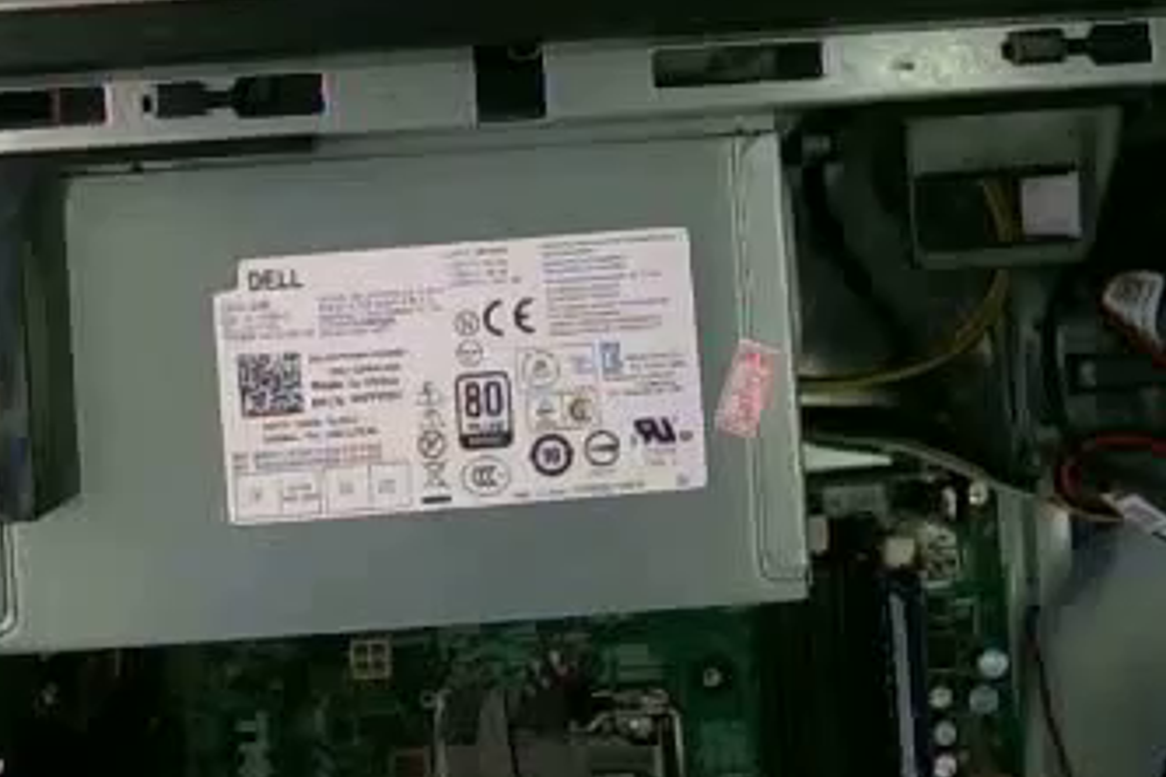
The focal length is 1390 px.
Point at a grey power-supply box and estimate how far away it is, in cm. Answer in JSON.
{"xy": [435, 379], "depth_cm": 22.3}
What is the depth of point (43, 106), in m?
0.214
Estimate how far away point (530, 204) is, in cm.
22.4
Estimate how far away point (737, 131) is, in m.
0.224
